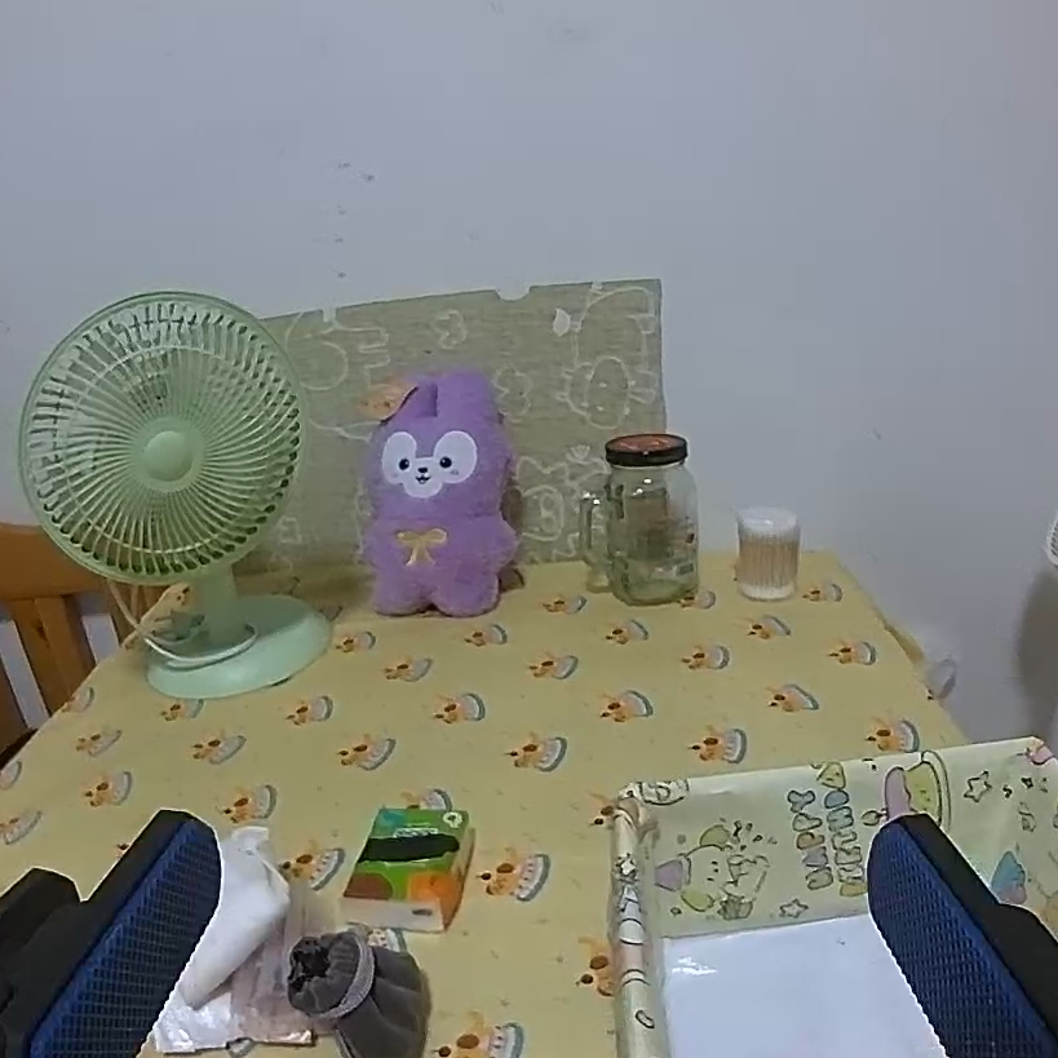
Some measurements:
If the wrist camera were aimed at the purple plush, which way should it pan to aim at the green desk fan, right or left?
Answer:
left
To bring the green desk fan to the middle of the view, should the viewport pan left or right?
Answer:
left
